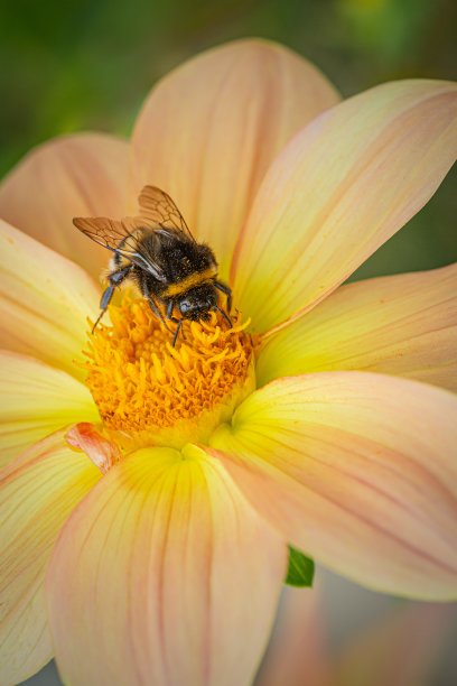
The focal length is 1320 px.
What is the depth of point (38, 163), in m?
0.175
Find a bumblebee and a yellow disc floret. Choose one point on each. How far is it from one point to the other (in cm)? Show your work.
Bumblebee: pixel (159, 261), depth ≈ 14.6 cm
Yellow disc floret: pixel (165, 370), depth ≈ 14.4 cm
Gap in the image plane ≈ 1.2 cm
Depth gap = 14.6 - 14.4 = 0.2 cm
Total distance = √(gap in the image plane² + depth gap²) = √(1.2² + 0.2²) = 1.2 cm
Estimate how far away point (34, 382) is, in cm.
14.9
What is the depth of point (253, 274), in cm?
15.4
